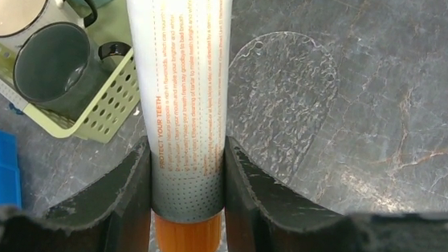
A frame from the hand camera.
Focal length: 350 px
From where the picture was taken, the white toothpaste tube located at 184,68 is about 11.4 cm away.
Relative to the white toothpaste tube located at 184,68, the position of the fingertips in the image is lower.
